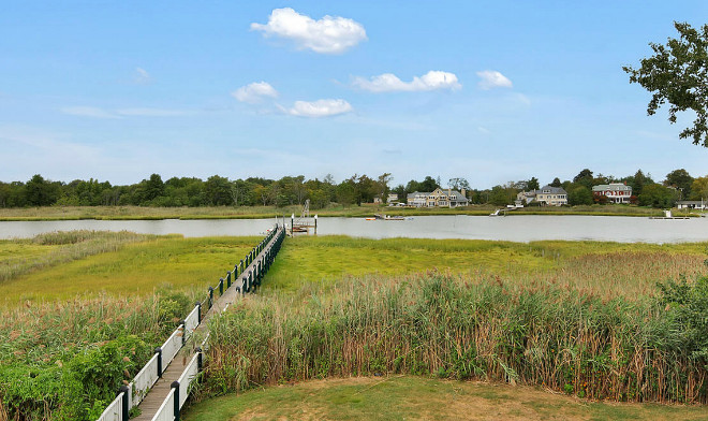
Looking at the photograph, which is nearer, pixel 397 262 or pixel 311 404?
pixel 311 404

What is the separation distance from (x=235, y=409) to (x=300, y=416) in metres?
1.17

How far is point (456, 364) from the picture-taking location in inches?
369

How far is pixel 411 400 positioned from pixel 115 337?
20.6 feet

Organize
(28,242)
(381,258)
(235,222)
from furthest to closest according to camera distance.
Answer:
(235,222), (28,242), (381,258)

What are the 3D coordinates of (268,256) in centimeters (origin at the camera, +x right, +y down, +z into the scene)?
(-446, 238, 2459)

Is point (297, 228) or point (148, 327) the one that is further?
point (297, 228)

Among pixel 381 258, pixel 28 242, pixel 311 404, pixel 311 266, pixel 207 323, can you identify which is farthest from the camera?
pixel 28 242

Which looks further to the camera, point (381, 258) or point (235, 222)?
point (235, 222)

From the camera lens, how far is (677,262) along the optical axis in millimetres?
21375

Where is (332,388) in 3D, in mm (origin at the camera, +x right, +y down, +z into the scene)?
(-411, 3321, 8797)

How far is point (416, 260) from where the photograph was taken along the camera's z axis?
28.9 meters

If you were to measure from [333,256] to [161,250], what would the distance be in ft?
36.6

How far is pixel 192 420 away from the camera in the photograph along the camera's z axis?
7426 millimetres

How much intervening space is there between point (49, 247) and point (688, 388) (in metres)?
37.6

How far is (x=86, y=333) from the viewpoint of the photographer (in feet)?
31.9

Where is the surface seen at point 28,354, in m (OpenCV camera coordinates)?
(-5.75, 2.55, 8.30)

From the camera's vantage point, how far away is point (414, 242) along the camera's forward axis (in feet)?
124

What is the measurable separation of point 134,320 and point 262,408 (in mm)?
4380

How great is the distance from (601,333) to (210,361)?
7.62 m

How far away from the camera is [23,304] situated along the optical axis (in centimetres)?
1512

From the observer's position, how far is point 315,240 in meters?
37.9

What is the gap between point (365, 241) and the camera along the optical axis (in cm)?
3756
